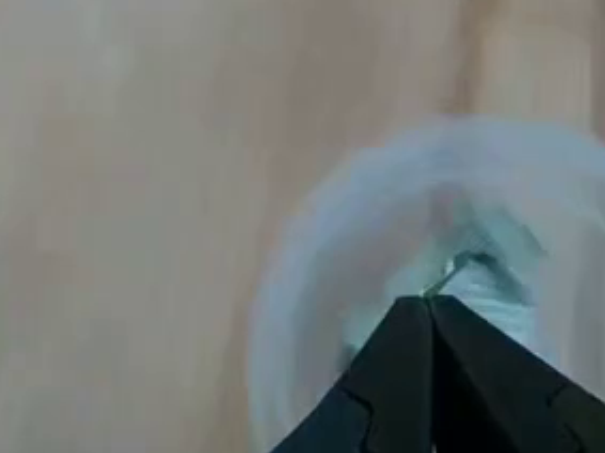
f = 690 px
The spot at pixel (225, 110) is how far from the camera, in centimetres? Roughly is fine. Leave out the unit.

20

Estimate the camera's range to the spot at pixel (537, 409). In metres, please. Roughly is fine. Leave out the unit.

0.07

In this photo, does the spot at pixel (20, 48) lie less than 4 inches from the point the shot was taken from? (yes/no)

no

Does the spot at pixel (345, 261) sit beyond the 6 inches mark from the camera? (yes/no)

yes

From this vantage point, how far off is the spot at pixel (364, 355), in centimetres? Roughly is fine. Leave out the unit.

8

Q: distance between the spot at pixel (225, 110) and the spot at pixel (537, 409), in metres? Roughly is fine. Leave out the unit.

0.15

